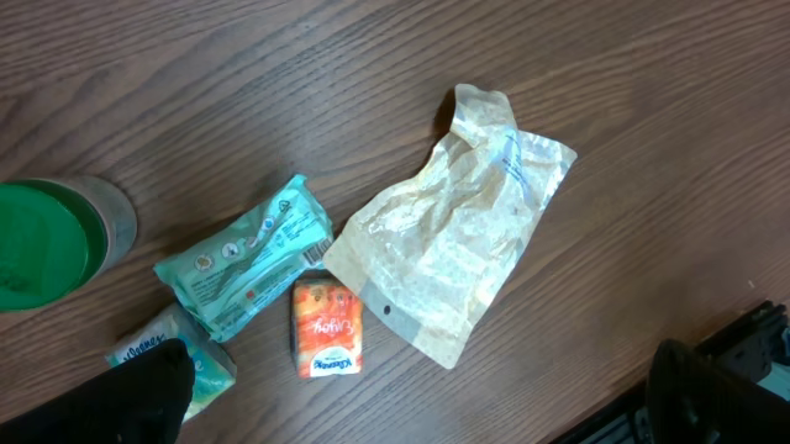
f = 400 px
Operator: tcp to the jar lid along the approach axis, how far
Robot: about 103 mm
Operator: tcp to the black barcode at <314, 254> along the approach axis, how far
Robot: about 188 mm
Operator: tcp to the packet at <237, 270> along the approach axis, how far
Robot: about 169 mm
Operator: Is the jar lid on the gripper's right or left side?
Robot: left
Operator: Is the black barcode at <314, 254> to your left, gripper-wise?
Robot: yes
